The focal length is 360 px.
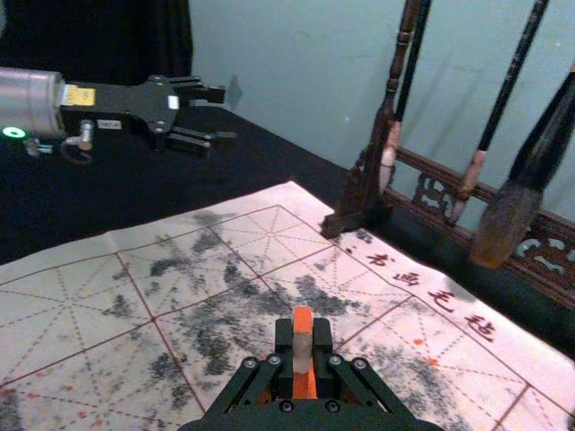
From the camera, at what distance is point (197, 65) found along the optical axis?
2.841 ft

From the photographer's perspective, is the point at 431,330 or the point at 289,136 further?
the point at 289,136

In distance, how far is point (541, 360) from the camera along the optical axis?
0.266m

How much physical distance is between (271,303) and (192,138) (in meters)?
0.158

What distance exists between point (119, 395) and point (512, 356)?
281 millimetres

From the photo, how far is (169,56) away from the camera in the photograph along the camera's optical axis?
844 mm

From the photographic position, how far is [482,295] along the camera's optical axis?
32.3 centimetres

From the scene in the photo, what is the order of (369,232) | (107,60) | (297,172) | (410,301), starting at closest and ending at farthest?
(410,301)
(369,232)
(297,172)
(107,60)

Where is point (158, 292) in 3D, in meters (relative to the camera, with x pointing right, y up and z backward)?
(-0.108, -0.065, -0.301)

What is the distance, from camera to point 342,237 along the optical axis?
393mm

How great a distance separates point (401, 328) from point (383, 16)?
15.33 inches

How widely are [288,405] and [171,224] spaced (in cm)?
31.8

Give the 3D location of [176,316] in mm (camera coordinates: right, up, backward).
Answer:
(-86, -80, -279)

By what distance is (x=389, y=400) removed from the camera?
4.67 inches

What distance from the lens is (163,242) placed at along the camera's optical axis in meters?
0.360

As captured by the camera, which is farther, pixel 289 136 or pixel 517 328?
pixel 289 136

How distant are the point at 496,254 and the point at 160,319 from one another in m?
0.261

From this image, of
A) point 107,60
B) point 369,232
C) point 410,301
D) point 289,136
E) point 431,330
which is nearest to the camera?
point 431,330

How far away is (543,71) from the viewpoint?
33.5 cm

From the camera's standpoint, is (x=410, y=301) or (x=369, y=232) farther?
(x=369, y=232)

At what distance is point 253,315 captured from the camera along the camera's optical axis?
0.286m

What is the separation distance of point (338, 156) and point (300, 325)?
1.465 feet

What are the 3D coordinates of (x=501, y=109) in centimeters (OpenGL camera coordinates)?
(15.5, 7.6, -25.1)
